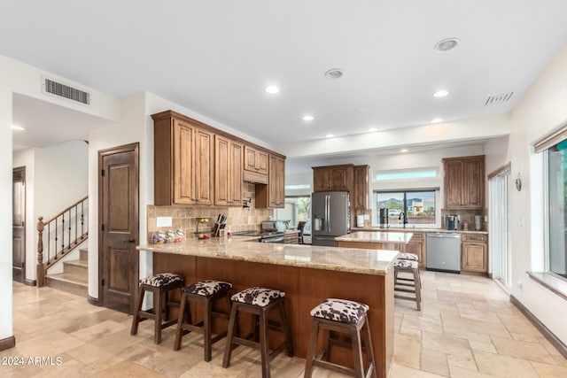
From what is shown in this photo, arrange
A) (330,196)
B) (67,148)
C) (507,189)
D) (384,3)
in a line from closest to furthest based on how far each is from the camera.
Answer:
(384,3) → (507,189) → (67,148) → (330,196)

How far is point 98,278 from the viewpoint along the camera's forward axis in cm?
395

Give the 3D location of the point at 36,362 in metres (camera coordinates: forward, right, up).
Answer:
(2.53, -2.14, -1.51)

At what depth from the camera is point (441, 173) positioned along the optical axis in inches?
269

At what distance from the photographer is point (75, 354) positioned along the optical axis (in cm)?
265

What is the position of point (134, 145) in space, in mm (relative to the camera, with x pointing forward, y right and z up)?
(3666, -1882, 547)

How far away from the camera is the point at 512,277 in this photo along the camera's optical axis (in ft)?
13.9

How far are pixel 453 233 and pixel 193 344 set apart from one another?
5.51 meters

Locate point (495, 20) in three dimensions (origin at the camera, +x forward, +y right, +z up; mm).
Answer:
(2242, 1636, 1298)

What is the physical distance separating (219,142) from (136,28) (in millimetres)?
2148

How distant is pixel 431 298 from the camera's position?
434cm

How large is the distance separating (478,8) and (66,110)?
4.14 m

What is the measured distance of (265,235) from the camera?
17.7 ft

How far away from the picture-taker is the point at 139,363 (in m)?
2.49

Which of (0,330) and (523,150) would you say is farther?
(523,150)

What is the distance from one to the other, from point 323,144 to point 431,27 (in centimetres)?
366

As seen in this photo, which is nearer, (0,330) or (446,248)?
(0,330)

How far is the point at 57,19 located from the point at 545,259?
5.34 metres

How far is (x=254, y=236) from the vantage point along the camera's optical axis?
5.02m

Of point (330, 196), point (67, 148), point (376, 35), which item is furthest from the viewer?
point (330, 196)

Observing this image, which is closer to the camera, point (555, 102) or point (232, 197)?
point (555, 102)

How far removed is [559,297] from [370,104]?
2.90 metres

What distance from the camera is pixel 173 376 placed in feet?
7.54
